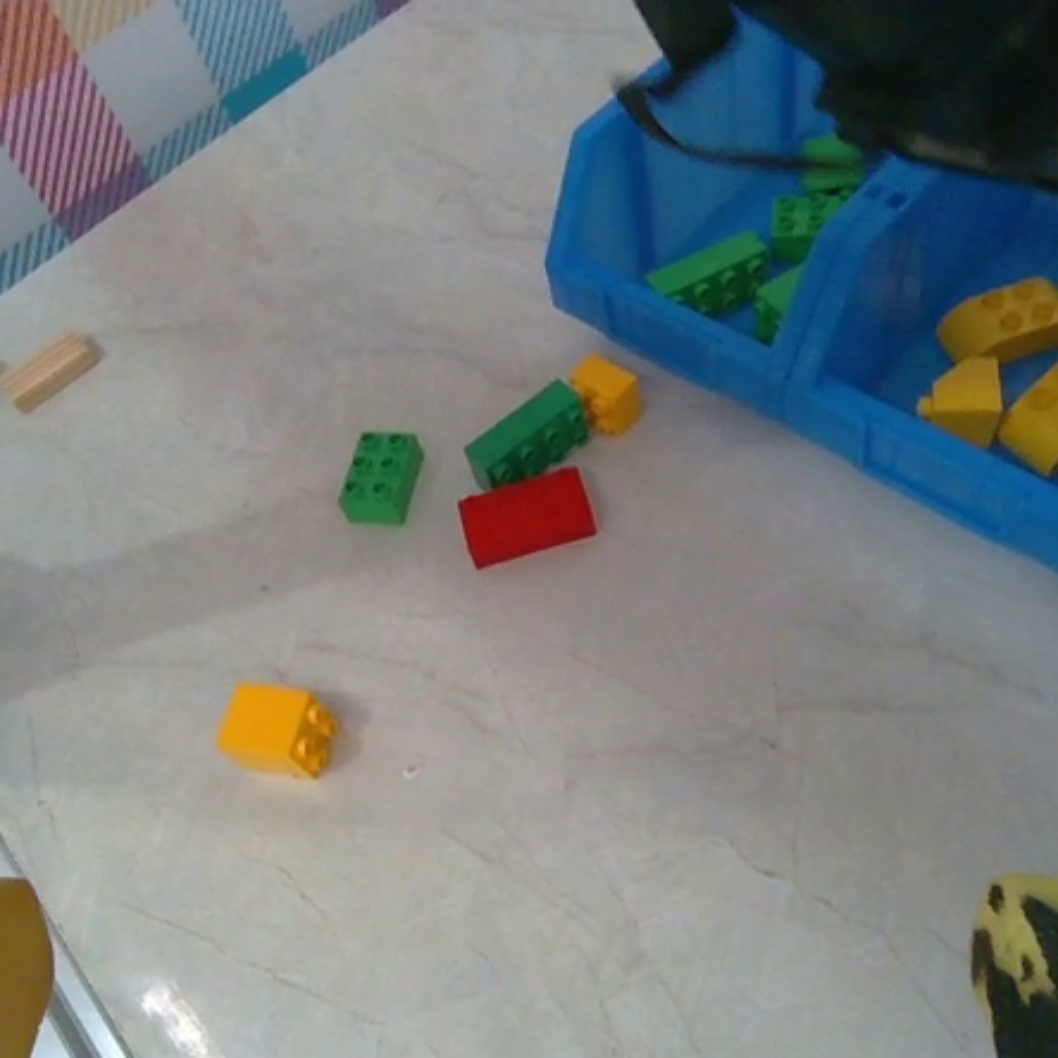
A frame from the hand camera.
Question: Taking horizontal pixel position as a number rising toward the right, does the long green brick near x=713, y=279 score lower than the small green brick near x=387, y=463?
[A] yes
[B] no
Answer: [B]

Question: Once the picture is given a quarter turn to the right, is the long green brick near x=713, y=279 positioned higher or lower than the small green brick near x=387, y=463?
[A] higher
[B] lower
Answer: [B]

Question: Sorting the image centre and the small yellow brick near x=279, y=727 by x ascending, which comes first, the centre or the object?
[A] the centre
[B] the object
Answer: [B]

